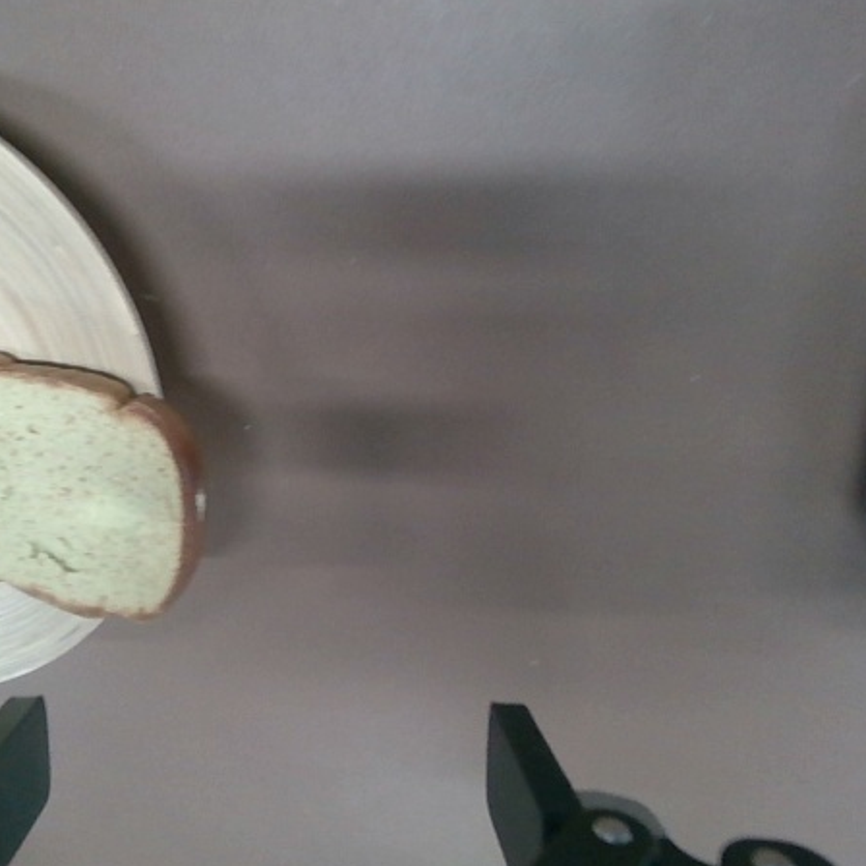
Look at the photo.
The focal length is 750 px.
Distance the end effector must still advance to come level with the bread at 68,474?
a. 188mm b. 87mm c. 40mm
a.
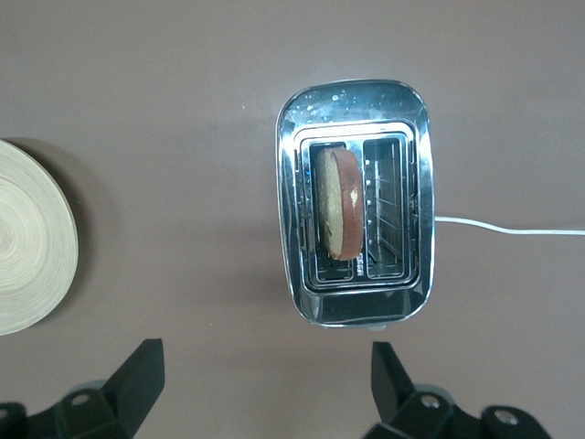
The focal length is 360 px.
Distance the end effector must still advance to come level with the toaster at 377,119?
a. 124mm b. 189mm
b.
